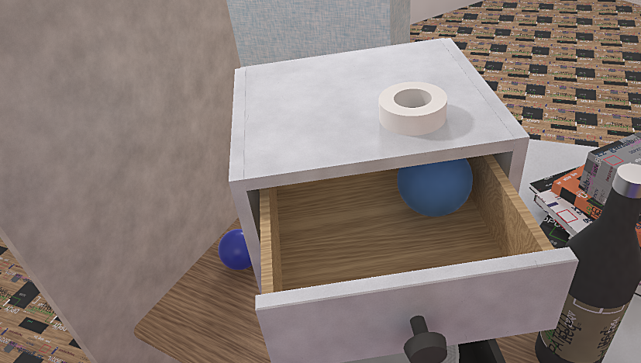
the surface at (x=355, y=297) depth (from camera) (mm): 309
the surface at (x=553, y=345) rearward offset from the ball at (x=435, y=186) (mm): 180
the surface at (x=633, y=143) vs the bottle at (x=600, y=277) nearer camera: bottle at (x=600, y=277)
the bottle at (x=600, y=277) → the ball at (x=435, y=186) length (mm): 223
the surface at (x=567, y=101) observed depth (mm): 2600
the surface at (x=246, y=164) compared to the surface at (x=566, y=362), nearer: surface at (x=246, y=164)
